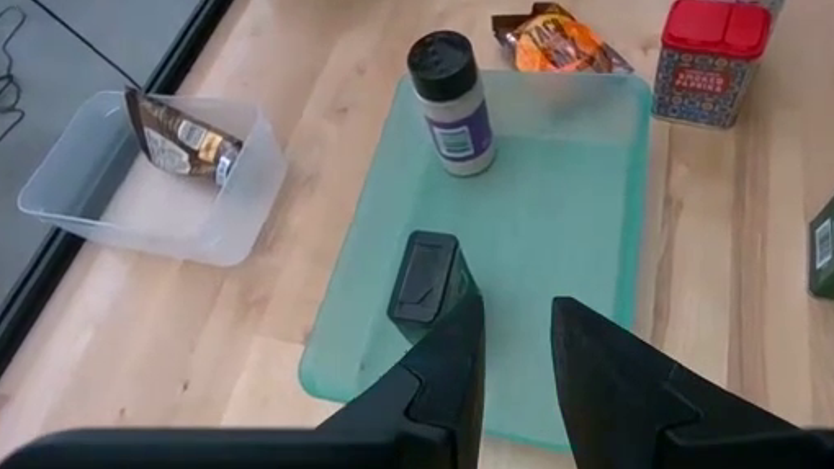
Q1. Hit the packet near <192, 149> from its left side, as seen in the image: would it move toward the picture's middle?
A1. Yes.

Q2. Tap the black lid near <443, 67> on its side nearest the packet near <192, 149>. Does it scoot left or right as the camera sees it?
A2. Right.

